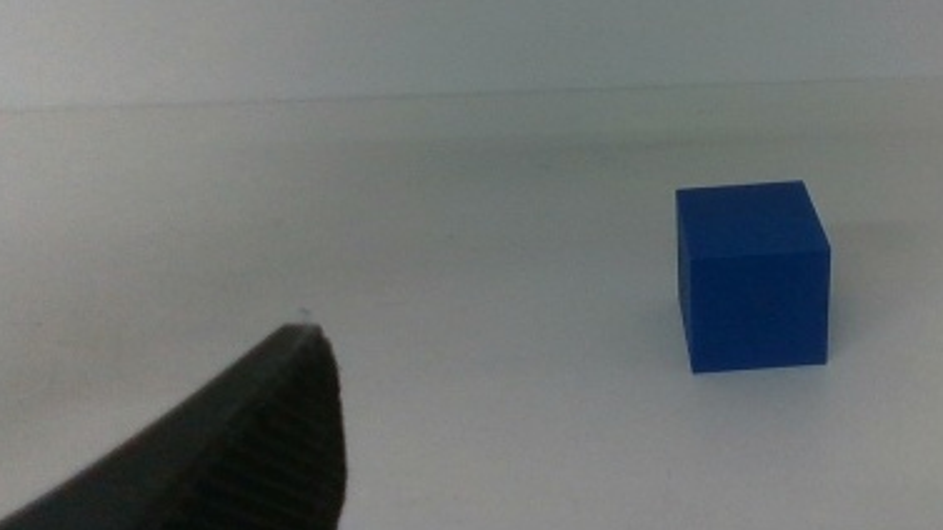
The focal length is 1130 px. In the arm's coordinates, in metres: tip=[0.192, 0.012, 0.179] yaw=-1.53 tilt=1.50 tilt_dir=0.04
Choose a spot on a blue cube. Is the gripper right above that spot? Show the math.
Blue cube: at (751, 276)
Spot straight below the gripper: below the picture
Offset right in the picture ≈ 0.036 m
Offset up in the picture ≈ 0.241 m
Picture right, in the arm's axes = (cos(yaw), sin(yaw)) = (cos(-1.53), sin(-1.53)) = (0.041, -0.999)
Picture up, in the arm's axes = (-sin(yaw), cos(yaw)) = (0.999, 0.041)
Move = offset right × picture right + offset up × picture up = 0.036 × (0.041, -0.999) + 0.241 × (0.999, 0.041) = (0.242, -0.026) m
New position = tip + move = (0.192, 0.012) + (0.242, -0.026) = (0.434, -0.014) m
Distance to move = √(0.242² + (-0.026)²) = 0.243 m
Lined up (within 0.02 m)? 0.243 ≥ 0.02, so no
